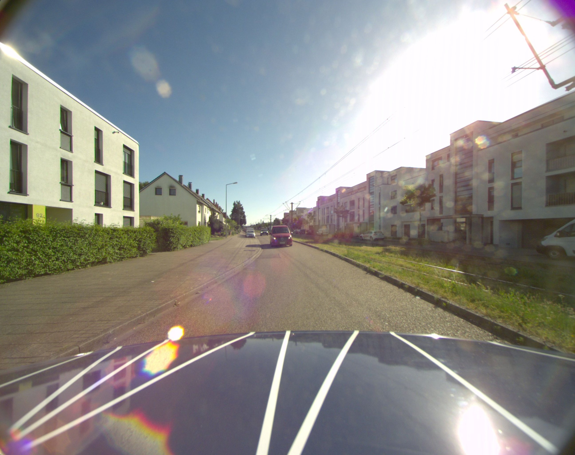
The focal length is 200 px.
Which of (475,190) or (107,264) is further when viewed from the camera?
(475,190)

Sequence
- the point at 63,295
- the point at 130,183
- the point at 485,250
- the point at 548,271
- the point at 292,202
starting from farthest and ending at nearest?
1. the point at 292,202
2. the point at 130,183
3. the point at 485,250
4. the point at 548,271
5. the point at 63,295

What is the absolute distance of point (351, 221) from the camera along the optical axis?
49.8m

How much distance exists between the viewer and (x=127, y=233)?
8994mm

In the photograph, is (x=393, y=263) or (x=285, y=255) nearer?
(x=393, y=263)

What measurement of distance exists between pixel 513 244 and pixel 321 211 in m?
51.4

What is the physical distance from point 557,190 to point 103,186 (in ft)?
117

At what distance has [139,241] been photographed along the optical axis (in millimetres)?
9845

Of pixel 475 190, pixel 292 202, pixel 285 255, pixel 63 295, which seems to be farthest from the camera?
pixel 292 202

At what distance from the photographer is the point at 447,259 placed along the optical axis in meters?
10.8

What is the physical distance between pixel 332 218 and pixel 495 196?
4195 cm

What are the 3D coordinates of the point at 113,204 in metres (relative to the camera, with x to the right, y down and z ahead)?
(-12.92, -1.85, 14.88)

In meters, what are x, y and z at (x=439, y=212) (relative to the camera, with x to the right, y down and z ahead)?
(19.66, -2.26, 26.28)

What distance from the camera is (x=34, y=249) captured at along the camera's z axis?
5.67m

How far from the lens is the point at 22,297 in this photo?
4549 mm

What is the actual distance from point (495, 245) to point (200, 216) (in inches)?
1573

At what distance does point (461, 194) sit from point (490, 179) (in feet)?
13.4

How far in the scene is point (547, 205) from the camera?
16521 mm

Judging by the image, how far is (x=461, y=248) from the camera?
17.6 metres

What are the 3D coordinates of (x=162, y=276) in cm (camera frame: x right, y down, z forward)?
(-421, 155, 672)

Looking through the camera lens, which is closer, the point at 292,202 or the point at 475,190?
the point at 475,190

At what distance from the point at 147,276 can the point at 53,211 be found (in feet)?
33.9

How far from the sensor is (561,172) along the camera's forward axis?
51.6 ft
